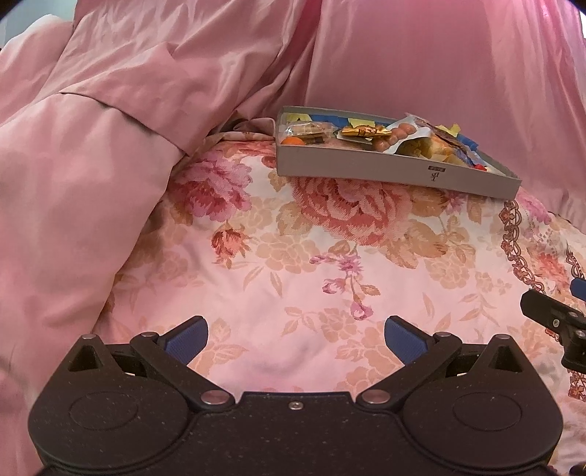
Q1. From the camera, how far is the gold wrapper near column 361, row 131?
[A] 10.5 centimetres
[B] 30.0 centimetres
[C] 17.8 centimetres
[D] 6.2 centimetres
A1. [B] 30.0 centimetres

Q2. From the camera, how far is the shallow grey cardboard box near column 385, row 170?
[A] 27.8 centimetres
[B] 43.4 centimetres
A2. [A] 27.8 centimetres

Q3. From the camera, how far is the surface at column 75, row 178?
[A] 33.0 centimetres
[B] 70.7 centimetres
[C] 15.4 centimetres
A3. [C] 15.4 centimetres

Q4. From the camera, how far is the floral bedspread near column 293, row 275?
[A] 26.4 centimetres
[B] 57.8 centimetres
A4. [A] 26.4 centimetres

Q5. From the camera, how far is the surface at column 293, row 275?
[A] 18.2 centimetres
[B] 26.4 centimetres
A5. [B] 26.4 centimetres

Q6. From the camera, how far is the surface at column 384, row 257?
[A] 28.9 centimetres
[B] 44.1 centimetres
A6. [A] 28.9 centimetres

